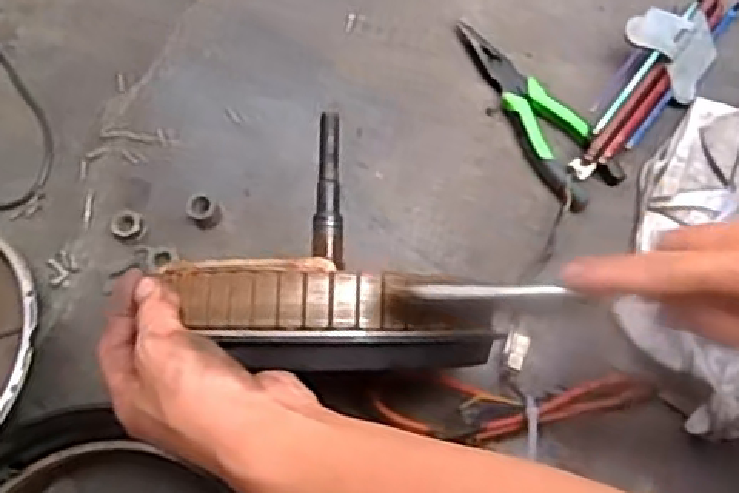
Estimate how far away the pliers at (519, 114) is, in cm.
71.3
